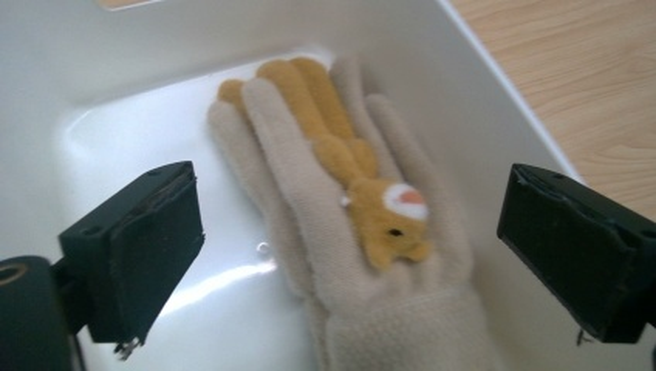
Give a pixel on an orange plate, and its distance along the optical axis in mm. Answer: I can't see the orange plate here.
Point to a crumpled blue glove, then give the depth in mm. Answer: I can't tell, because I don't see any crumpled blue glove.
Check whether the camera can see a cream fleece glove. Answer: yes
